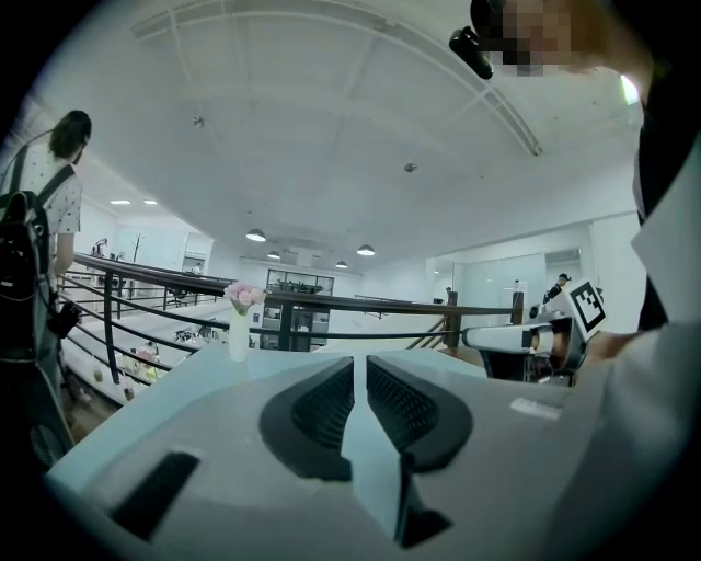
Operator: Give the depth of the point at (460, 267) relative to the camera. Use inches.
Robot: 193.0
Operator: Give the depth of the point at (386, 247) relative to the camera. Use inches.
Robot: 213.5
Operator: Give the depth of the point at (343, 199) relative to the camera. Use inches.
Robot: 162.7
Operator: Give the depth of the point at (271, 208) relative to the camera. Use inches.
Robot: 175.2
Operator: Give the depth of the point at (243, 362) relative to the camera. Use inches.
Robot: 20.6
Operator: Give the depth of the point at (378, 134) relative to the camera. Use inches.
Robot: 87.9
